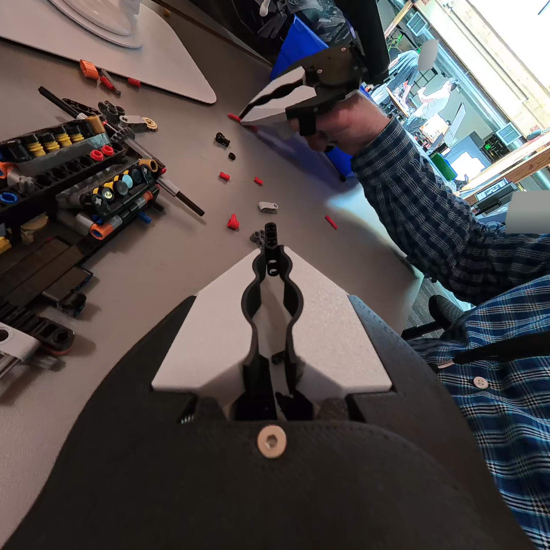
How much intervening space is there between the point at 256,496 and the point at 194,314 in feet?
0.19

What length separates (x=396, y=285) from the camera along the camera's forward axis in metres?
0.39

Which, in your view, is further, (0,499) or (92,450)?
(0,499)

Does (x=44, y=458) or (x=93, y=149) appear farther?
(x=93, y=149)

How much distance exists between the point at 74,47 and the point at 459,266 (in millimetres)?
532

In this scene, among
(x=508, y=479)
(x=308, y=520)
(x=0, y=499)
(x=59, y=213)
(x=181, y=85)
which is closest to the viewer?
(x=308, y=520)

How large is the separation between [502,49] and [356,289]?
268.21 inches

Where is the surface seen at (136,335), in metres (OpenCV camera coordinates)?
(-0.076, 0.033, 0.131)

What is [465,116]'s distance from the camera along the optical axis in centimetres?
482.8

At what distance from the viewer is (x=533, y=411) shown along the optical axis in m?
0.18

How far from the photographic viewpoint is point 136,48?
25.6 cm

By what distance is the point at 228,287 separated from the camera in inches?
3.91

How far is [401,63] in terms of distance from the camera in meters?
3.50

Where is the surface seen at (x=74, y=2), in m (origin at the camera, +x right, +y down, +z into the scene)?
(-0.179, -0.244, 0.214)

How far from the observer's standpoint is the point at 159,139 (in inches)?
8.48

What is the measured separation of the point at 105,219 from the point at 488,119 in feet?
22.66

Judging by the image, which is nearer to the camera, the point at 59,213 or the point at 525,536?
the point at 525,536

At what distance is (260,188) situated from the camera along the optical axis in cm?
28.0

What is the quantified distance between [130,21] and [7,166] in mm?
280

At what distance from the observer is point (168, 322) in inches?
3.24

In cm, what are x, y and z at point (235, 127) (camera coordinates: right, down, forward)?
(-5.2, -19.2, 31.3)

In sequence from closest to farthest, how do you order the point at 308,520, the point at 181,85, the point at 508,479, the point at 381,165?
the point at 308,520
the point at 508,479
the point at 181,85
the point at 381,165

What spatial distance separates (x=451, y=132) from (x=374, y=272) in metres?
3.35
